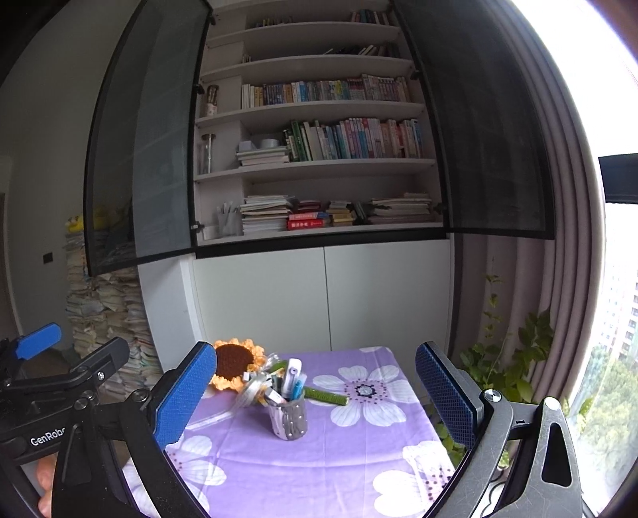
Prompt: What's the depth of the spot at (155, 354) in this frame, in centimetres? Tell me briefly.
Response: Seen from the camera, the spot at (155, 354) lies at a depth of 98.1 centimetres.

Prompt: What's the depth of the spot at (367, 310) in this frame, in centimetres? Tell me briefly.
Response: Seen from the camera, the spot at (367, 310) lies at a depth of 91.8 centimetres.

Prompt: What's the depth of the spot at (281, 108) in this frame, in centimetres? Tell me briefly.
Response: Seen from the camera, the spot at (281, 108) lies at a depth of 82.7 centimetres.

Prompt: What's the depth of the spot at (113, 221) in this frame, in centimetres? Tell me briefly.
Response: Seen from the camera, the spot at (113, 221) lies at a depth of 45.3 centimetres.

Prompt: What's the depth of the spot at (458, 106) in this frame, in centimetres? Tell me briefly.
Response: Seen from the camera, the spot at (458, 106) lies at a depth of 64.0 centimetres.

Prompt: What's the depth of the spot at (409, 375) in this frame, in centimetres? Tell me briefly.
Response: Seen from the camera, the spot at (409, 375) lies at a depth of 97.6 centimetres.

